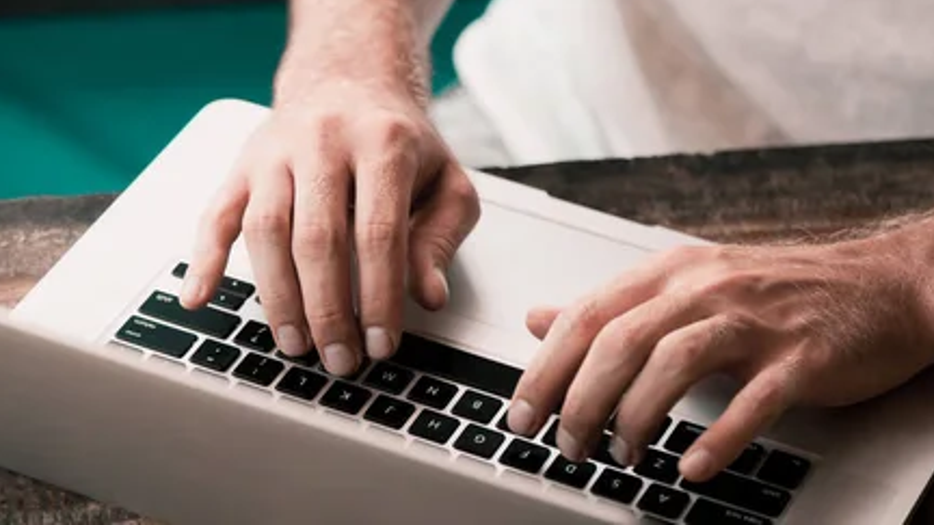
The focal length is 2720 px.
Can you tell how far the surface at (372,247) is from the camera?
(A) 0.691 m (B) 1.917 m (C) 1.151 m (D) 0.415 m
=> C
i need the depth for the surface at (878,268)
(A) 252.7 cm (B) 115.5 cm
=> B
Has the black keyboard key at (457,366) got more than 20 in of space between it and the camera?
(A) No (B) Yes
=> B
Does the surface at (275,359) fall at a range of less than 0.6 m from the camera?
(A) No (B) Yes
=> A
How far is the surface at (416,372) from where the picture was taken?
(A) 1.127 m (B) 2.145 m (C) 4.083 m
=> A
